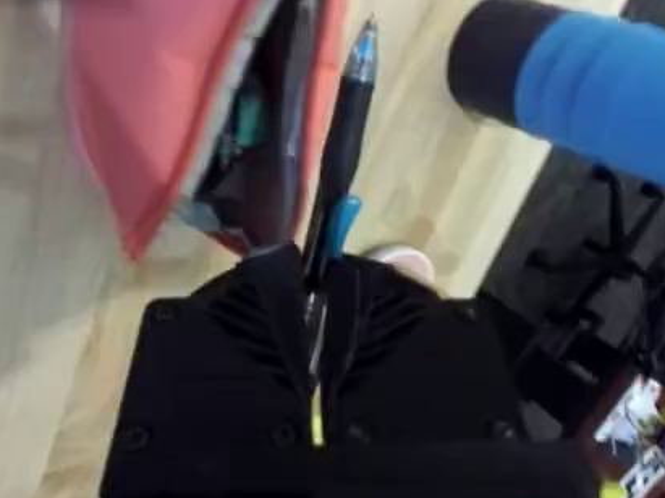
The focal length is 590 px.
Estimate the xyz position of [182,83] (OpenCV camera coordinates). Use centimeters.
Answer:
(-5.2, -5.7, 20.1)

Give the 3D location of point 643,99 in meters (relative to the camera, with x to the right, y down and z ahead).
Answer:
(0.146, -0.071, 0.280)

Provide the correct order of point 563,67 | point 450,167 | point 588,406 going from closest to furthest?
point 563,67 → point 450,167 → point 588,406

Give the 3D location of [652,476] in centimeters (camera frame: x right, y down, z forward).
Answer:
(77.0, 54.7, 146.6)

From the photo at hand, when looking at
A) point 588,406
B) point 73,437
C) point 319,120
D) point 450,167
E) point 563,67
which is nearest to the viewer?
point 319,120

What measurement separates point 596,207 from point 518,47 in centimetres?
211.5

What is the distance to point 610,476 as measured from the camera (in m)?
1.307

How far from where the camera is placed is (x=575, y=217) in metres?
2.197

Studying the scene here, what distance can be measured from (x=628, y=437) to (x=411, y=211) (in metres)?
0.973

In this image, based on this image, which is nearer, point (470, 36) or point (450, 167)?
point (470, 36)

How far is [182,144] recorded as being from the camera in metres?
0.208

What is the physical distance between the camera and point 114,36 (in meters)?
0.201

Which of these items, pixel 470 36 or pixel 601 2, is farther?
pixel 601 2

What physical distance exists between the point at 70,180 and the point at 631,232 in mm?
2463

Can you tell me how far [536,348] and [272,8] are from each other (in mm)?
1300

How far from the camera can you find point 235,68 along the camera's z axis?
0.205 meters

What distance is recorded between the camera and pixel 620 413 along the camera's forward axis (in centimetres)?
115.0

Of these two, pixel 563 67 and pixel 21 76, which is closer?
pixel 21 76

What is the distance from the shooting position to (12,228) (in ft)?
0.888

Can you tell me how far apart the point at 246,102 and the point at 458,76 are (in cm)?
16.9

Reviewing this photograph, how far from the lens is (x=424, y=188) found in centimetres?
41.3

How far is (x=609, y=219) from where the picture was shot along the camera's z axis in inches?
89.09

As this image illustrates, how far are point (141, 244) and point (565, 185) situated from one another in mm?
2044
